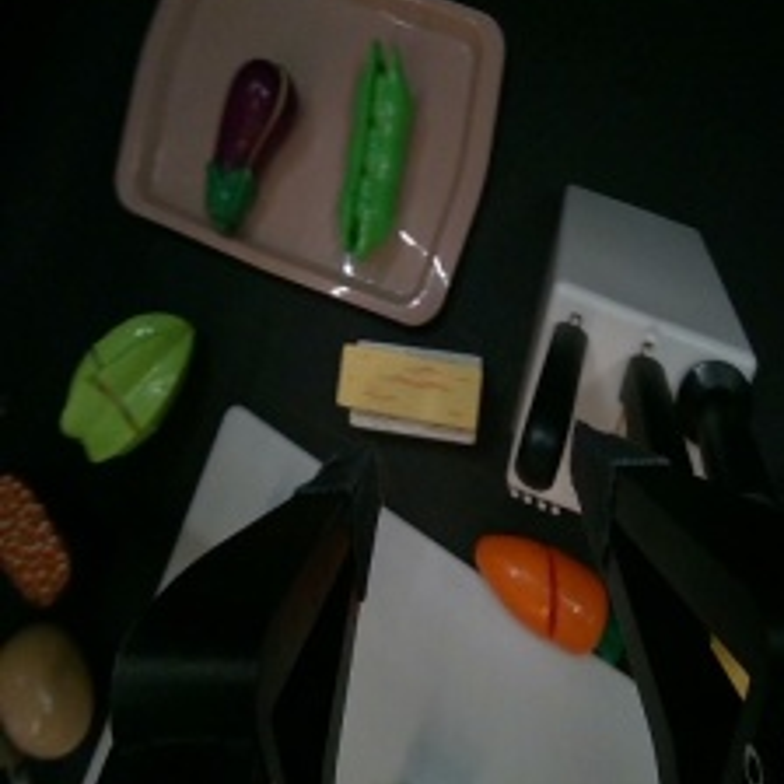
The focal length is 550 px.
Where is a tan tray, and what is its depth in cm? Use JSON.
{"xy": [211, 36], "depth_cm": 35.7}
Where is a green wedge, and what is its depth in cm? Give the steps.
Location: (134, 376)
Edge pixels: (80, 362), (165, 404)
Size in pixels = sqrt((165 - 80)^2 + (404 - 362)^2) = 95 px
Actual size: about 5.1 cm
Depth = focal length * actual size / size in pixels = 550 * 5.1 / 95 = 29.5 cm
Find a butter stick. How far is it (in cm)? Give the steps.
Location: (407, 383)
Edge pixels: (337, 382), (479, 401)
Size in pixels = sqrt((479 - 337)^2 + (401 - 382)^2) = 143 px
Actual size: about 7.9 cm
Depth = focal length * actual size / size in pixels = 550 * 7.9 / 143 = 30.4 cm
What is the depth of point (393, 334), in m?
0.332
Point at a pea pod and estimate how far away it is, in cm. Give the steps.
Location: (365, 145)
Edge pixels: (351, 150), (403, 157)
Size in pixels = sqrt((403 - 351)^2 + (157 - 150)^2) = 52 px
Actual size: about 2.9 cm
Depth = focal length * actual size / size in pixels = 550 * 2.9 / 52 = 30.7 cm
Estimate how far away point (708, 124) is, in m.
0.320
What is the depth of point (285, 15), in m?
0.352
